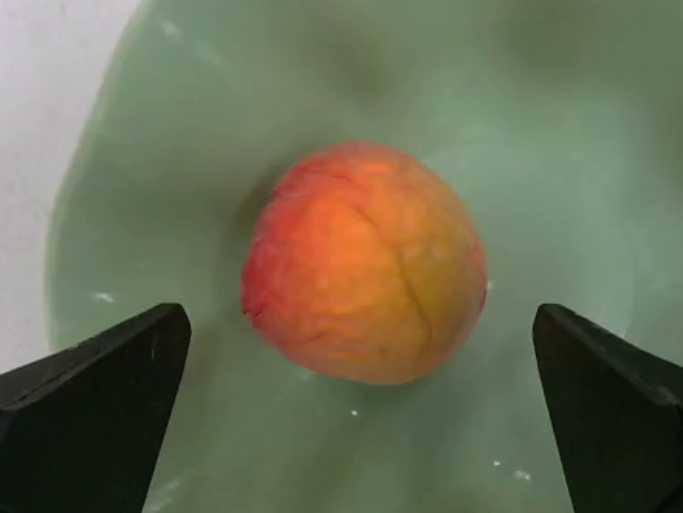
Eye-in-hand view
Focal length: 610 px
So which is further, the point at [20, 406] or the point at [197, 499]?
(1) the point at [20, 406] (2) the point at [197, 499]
(2)
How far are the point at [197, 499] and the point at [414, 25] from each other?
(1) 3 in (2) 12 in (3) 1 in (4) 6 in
(4)
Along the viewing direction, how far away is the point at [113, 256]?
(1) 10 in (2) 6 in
(2)
